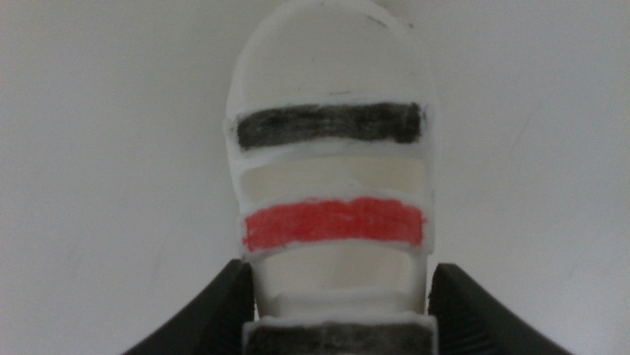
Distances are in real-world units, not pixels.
Distance, the spot at pixel (564, 15) to the spot at pixel (372, 96)?
8 cm

Distance, the spot at pixel (624, 45) to the spot at pixel (233, 60)?
12 cm

Distance, the spot at pixel (328, 57) to the spot at pixel (353, 258)?
4 cm

Let me know how far beyond the spot at pixel (241, 173) the spot at pixel (624, 45) sits along the viewing direction.
3 cm

What distance is the spot at pixel (564, 15) from the camera at?
13 cm

In this picture, how far from the camera is the spot at pixel (372, 96)?
9 cm

